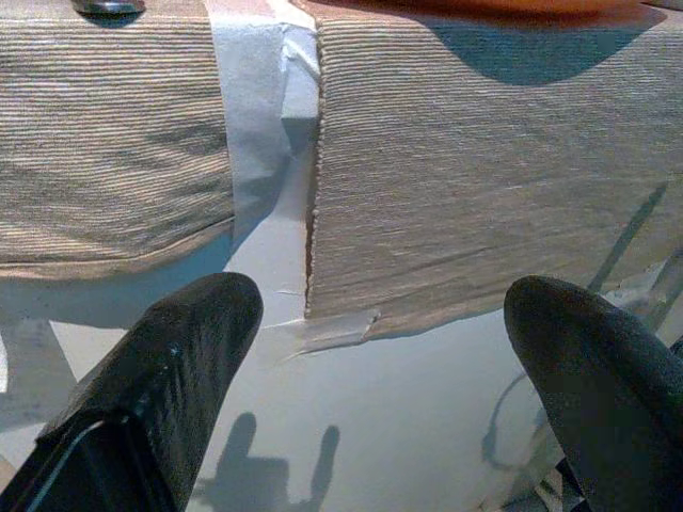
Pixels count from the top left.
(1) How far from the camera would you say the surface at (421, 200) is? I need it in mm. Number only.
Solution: 217
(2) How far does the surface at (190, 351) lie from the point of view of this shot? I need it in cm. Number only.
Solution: 6.9
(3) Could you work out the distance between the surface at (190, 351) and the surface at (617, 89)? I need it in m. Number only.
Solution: 0.230
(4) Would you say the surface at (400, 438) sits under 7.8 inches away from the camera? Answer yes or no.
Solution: No
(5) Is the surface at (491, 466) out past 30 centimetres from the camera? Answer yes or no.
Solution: Yes
